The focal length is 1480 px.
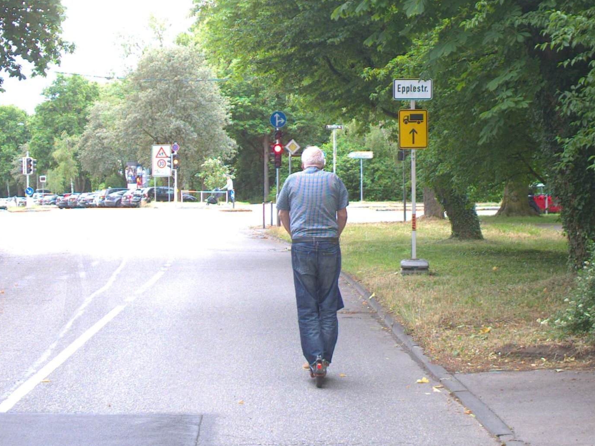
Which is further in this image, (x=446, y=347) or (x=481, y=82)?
(x=481, y=82)

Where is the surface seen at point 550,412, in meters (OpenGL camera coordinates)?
(1.76, -1.31, -10.33)

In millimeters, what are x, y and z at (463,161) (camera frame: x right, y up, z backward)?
(2803, 1034, -25068)

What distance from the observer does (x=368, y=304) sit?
66.4 feet

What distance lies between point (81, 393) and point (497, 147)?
15.8 metres

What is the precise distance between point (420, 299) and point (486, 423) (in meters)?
7.97

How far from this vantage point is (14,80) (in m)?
36.1

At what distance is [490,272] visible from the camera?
916 inches

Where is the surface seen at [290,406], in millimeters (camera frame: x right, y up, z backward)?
(-50, -1333, -10828)

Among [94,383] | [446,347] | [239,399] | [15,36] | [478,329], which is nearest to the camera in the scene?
[239,399]

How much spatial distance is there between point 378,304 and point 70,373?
8.56 metres

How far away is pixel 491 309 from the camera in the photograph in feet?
53.3

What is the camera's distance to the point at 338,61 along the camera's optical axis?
3484 cm

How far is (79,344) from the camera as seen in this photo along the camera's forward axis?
1466 cm

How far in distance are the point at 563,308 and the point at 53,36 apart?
71.1ft

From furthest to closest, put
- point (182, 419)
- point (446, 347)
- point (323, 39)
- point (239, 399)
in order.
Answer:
point (323, 39) → point (446, 347) → point (239, 399) → point (182, 419)

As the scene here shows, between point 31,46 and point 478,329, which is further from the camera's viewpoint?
point 31,46

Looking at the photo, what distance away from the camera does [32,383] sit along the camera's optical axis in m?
11.9

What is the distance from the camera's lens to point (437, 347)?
14316 millimetres

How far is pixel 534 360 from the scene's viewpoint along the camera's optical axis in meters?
12.8

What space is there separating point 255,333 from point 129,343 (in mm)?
1761

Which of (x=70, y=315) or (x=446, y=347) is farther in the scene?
(x=70, y=315)

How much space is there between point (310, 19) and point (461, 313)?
19475 millimetres
